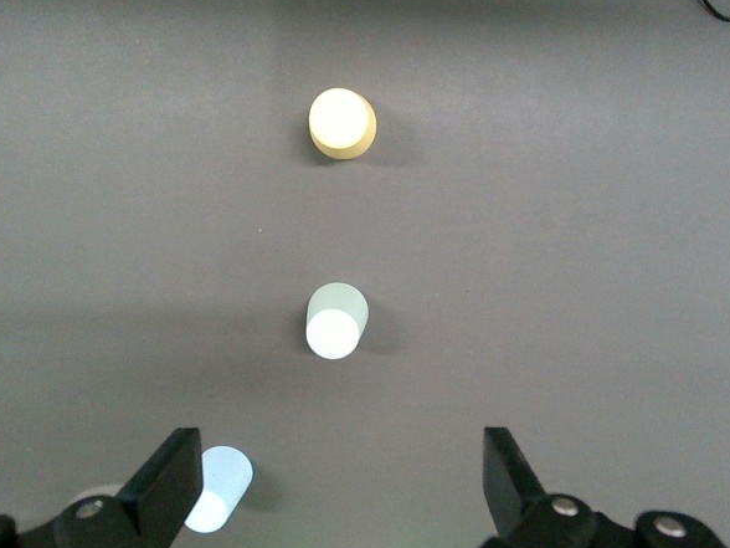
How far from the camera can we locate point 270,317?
596mm

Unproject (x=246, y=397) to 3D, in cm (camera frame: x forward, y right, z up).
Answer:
(61.9, -15.3, -15.9)

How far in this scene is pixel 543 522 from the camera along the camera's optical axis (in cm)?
10.1

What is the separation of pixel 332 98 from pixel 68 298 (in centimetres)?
41.4

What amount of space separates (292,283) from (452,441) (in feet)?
0.966

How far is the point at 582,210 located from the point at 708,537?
0.524 metres

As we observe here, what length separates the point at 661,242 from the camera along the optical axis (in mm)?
573

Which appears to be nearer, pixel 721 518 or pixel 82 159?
pixel 82 159

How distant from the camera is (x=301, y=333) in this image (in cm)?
60.0

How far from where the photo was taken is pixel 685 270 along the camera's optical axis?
57.9 centimetres

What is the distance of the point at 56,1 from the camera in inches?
20.58

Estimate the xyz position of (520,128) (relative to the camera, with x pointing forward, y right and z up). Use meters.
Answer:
(0.547, 0.178, 0.166)

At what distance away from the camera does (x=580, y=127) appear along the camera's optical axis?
1.791ft

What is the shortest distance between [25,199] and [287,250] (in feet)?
1.043

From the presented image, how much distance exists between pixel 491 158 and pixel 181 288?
1.318 feet

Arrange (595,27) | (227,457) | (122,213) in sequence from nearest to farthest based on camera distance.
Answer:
(595,27)
(122,213)
(227,457)

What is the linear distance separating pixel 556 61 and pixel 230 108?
1.214ft

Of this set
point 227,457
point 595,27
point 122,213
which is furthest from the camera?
point 227,457

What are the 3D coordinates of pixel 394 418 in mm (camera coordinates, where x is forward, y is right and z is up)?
(624, 38, -187)

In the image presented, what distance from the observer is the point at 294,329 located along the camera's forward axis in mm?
599

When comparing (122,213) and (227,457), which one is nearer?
(122,213)

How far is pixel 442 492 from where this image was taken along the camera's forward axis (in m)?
0.646

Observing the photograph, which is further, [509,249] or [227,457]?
[227,457]
